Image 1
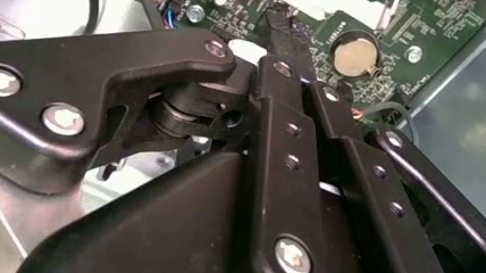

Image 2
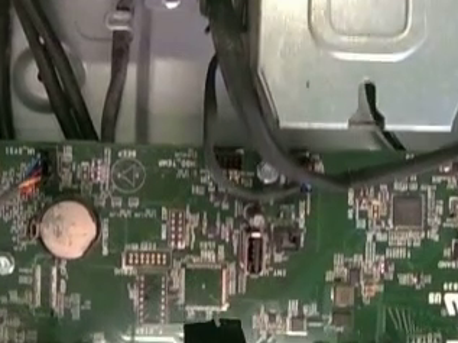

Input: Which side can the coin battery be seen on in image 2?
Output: Left.
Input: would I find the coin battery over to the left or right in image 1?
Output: Right.
